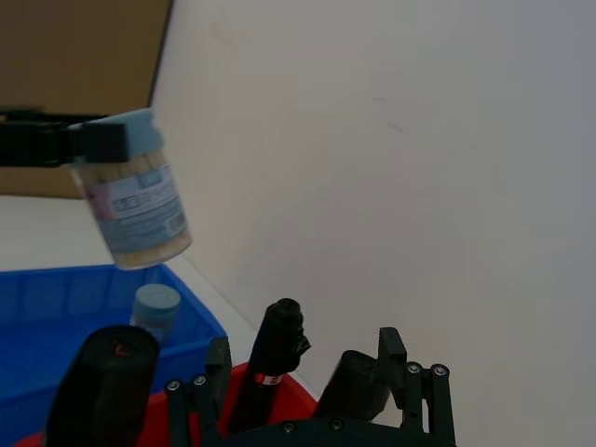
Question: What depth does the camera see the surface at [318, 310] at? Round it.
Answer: It's about 19 in away.

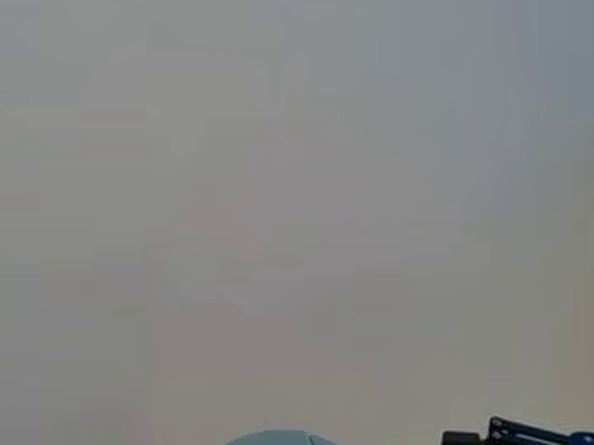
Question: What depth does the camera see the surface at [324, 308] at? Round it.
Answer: It's about 22 in away.

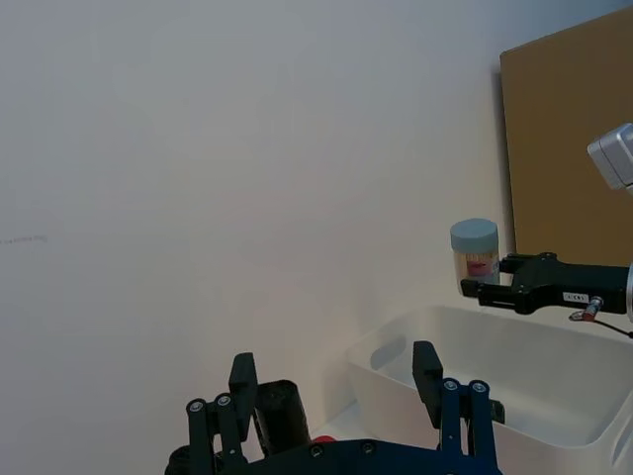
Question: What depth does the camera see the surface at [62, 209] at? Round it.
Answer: It's about 14 in away.

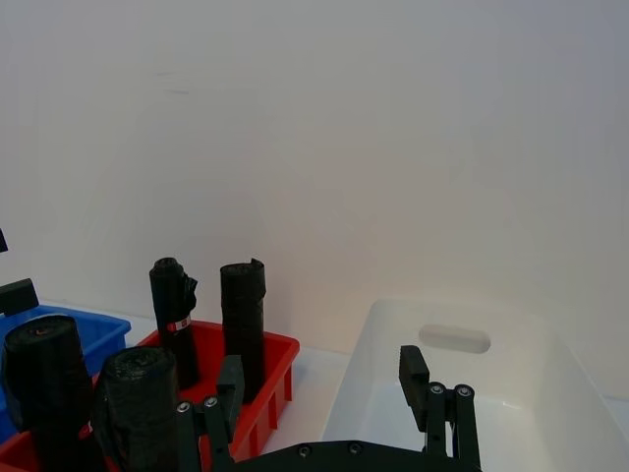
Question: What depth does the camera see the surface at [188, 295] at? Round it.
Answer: It's about 17 in away.

